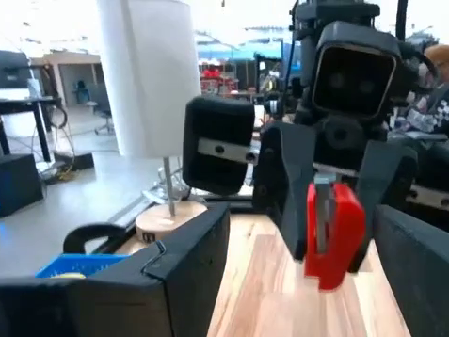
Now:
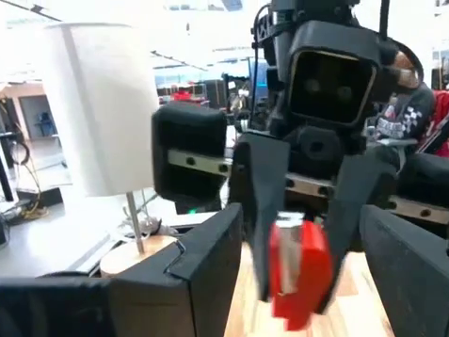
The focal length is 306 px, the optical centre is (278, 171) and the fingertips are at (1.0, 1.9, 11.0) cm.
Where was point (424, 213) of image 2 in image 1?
[444, 202]
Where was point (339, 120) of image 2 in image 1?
[361, 111]
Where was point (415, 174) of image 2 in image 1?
[436, 163]
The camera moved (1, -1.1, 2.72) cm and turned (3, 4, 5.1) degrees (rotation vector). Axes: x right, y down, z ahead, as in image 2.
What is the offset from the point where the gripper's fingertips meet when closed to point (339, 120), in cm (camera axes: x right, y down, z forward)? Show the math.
Same point in image 1: (361, 111)
Lens distortion: small
Without the rotation = (361, 111) rotated by (-3, -4, -5.1) degrees = (333, 122)
Parallax in x = 333 - 339 = -6 px, too small to triangulate
Depth ≈ 18.4 cm
Right of the camera = (x - centre x) × depth / focal length = (339 - 278) × 18.4 / 306 = 3.7 cm
Down from the camera = (y - centre y) × depth / focal length = (120 - 171) × 18.4 / 306 = -3.1 cm
Offset = (right, down, depth) - fingertips = (3.7, -3.1, 18.4) - (1.0, 1.9, 11.0) = (2.7, -5.0, 7.4) cm
If I closed now, would that point be between the fingertips? no
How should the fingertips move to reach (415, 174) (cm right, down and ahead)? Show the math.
Same point in image 1: (436, 163)
Lens distortion: too large to triangulate
Depth ≈ 17.1 cm
Right of the camera = (x - centre x) × depth / focal length = (415 - 278) × 17.1 / 306 = 7.7 cm
Down from the camera = (y - centre y) × depth / focal length = (174 - 171) × 17.1 / 306 = 0.2 cm
Offset = (right, down, depth) - fingertips = (7.7, 0.2, 17.1) - (1.0, 1.9, 11.0) = (6.7, -1.7, 6.1) cm
If I closed now, would that point be between the fingertips? no
